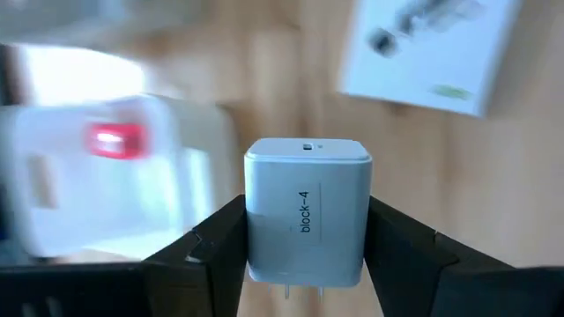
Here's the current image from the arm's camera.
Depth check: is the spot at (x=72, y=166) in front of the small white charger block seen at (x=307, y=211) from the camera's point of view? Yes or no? No.
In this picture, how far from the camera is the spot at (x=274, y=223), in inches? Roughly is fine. The spot at (x=274, y=223) sits about 3 inches away.
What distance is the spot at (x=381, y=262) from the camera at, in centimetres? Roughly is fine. It's 8 centimetres away.
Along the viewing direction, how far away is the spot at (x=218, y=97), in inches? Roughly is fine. Depth: 10 inches.
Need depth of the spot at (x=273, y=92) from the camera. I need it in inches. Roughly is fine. 9 inches from the camera.
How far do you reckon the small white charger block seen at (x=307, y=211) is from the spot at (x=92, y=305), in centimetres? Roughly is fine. Best guess: 6 centimetres.
